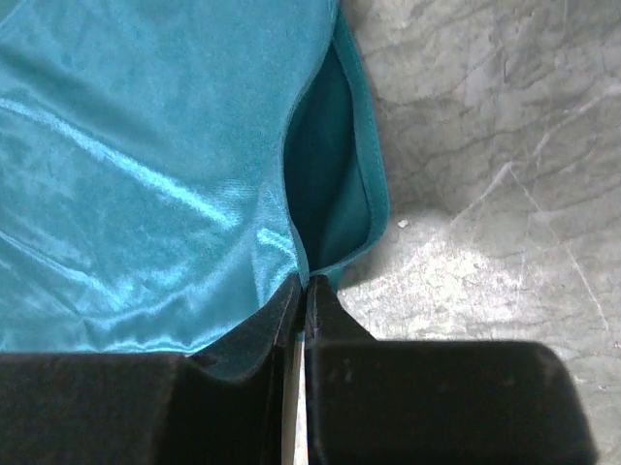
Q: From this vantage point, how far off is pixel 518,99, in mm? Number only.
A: 134
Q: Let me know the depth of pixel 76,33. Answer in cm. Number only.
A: 22.8
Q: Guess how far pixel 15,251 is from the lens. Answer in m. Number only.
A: 0.354
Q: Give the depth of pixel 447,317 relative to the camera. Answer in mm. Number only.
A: 175
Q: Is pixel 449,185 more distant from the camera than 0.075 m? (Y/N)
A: Y.
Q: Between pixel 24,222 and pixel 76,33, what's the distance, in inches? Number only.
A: 6.7
